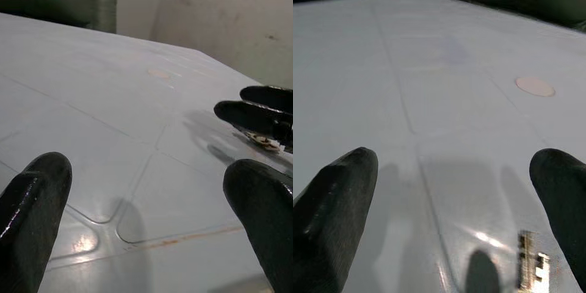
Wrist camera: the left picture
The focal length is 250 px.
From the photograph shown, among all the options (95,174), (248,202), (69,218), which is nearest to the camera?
(248,202)

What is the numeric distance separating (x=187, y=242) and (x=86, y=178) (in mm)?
80

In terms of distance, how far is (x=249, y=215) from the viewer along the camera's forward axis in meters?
0.087

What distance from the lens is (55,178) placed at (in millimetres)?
81

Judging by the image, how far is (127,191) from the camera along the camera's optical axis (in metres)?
0.177

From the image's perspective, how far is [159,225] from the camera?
15.9 centimetres

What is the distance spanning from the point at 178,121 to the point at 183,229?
6.87 inches

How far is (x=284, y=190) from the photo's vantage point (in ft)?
0.240

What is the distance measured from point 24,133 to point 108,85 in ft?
0.597

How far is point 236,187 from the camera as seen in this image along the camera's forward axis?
3.80 inches

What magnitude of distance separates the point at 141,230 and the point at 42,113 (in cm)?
15.7

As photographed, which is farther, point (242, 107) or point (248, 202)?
point (242, 107)

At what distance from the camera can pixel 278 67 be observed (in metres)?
0.970

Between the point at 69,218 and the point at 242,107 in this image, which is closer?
the point at 69,218

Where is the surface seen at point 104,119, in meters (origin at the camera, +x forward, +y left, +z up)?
(0.262, 0.045, 0.028)

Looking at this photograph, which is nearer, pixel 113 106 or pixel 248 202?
pixel 248 202

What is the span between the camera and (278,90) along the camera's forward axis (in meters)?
0.295

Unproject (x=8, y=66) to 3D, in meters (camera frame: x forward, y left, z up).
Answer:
(0.318, 0.183, 0.106)

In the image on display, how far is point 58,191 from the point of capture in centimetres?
8.3

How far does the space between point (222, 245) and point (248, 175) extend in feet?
0.291

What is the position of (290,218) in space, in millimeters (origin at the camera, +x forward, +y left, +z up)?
(68, -38, -19)

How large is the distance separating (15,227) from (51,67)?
1.150ft

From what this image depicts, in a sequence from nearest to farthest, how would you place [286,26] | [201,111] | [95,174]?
[95,174]
[201,111]
[286,26]
